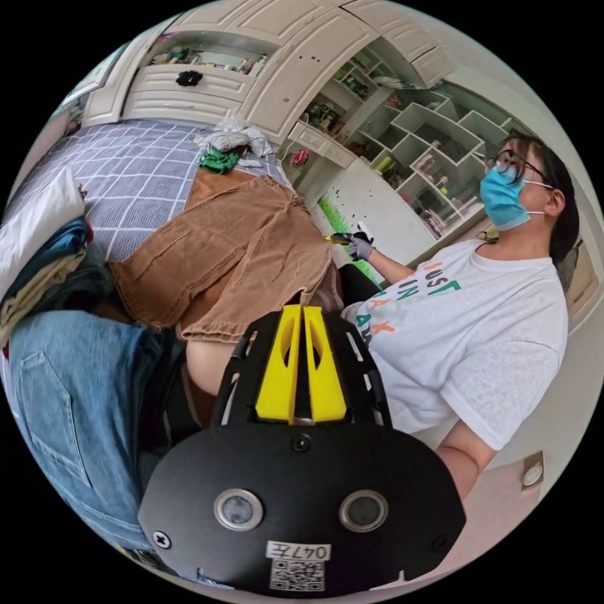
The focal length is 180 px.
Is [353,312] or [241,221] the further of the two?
[241,221]

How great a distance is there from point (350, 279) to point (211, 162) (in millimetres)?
1235

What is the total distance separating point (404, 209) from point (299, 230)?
63.67 inches

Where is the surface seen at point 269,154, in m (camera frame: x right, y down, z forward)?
(-0.390, -1.713, 1.518)

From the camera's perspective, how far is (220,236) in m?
0.686

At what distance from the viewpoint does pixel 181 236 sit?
578 mm

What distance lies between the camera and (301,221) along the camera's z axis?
1.112 meters

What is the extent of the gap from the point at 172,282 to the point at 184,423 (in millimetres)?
425

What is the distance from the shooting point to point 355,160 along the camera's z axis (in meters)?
2.159

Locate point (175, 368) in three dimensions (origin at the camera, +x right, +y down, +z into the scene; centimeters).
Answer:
(-33.3, 15.6, 36.8)

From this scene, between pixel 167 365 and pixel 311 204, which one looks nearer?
pixel 167 365

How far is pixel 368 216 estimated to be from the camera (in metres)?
2.177

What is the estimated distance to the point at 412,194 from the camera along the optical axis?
1.852 metres

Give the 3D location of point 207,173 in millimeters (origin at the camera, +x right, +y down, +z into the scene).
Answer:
(-643, -889, 871)

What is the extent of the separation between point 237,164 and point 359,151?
246.8cm

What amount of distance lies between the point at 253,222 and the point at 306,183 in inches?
114.11

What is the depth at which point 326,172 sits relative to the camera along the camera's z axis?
2.602m

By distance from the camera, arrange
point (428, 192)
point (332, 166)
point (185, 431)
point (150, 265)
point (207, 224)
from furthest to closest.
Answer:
point (332, 166) → point (428, 192) → point (207, 224) → point (150, 265) → point (185, 431)

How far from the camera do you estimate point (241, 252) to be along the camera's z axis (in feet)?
2.328

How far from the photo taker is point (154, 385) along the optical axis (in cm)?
30.9

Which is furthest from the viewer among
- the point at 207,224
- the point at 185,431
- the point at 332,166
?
the point at 332,166

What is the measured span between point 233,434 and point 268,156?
2267 mm

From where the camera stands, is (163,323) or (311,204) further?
(311,204)
